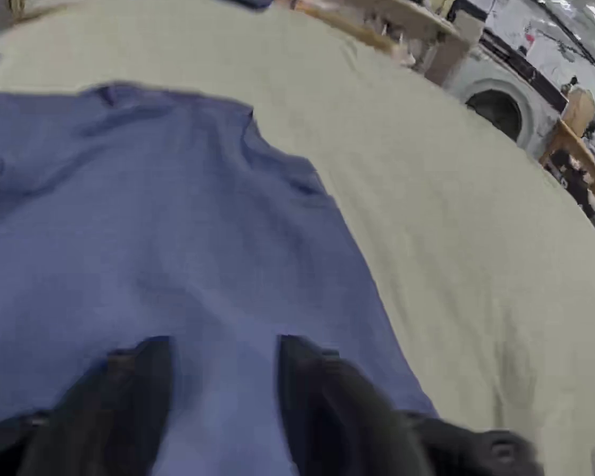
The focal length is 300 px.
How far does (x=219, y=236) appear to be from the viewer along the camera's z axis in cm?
22.4

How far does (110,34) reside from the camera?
0.331 m

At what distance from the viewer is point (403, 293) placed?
272 millimetres

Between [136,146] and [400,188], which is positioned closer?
[136,146]

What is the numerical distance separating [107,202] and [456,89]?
4.884 ft

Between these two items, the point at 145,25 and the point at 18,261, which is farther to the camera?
the point at 145,25

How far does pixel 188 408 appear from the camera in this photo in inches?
5.99

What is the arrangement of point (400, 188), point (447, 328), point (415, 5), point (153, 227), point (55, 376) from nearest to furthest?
1. point (55, 376)
2. point (153, 227)
3. point (447, 328)
4. point (400, 188)
5. point (415, 5)

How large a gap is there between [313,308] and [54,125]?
276 mm

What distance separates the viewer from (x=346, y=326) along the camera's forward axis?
227mm

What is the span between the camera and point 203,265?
0.205m

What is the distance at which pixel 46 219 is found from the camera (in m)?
0.165

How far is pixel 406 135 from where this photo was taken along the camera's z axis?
469 mm

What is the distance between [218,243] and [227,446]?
14.0cm

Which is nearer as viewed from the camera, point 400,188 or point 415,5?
point 400,188

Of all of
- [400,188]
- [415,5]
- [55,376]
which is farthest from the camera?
[415,5]

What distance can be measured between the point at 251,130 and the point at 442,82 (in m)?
1.374

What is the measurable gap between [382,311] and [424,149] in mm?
328

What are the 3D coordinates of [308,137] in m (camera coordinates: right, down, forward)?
(0.016, -0.117, 0.347)

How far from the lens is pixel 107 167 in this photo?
211 millimetres

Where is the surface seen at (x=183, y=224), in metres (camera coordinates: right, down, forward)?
(-0.085, -0.010, 0.216)

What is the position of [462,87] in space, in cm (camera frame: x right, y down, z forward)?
(80.1, -64.5, 117.8)

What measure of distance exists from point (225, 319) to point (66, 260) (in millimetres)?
115
